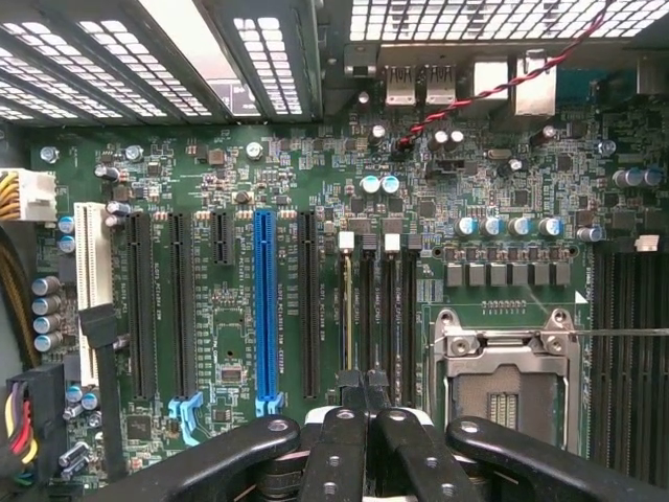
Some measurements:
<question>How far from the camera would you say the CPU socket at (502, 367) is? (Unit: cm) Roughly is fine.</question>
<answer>20</answer>
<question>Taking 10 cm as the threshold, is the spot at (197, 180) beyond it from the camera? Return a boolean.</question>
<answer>True</answer>
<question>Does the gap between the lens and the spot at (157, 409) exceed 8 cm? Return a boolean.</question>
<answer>True</answer>
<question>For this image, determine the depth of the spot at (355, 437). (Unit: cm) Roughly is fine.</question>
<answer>10</answer>
